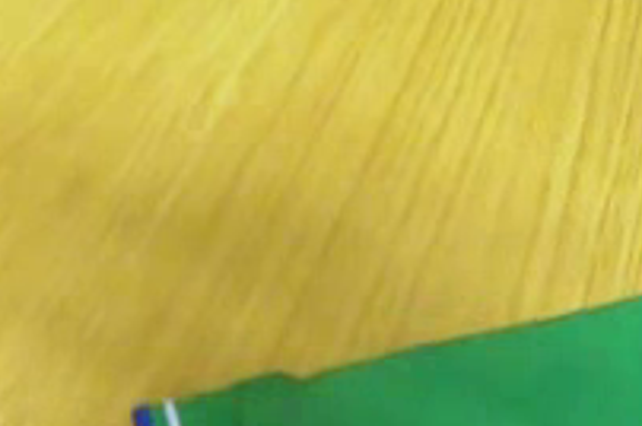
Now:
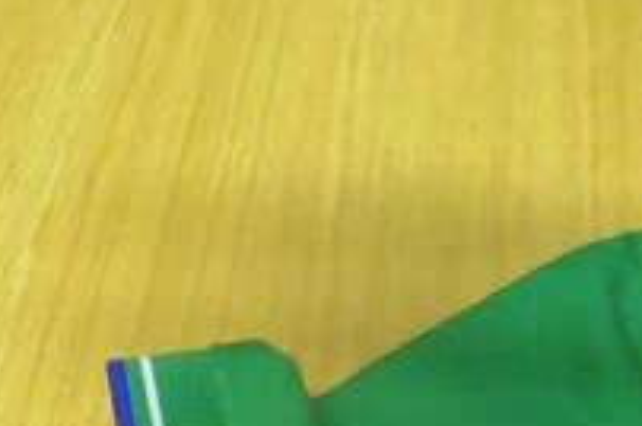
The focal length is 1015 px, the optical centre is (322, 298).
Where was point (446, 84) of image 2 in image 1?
out of view
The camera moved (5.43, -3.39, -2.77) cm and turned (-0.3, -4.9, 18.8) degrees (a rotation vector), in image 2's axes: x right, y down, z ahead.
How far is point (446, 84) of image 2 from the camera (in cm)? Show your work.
Match in image 1: out of view, so can't triangulate
Depth ≈ 25.9 cm
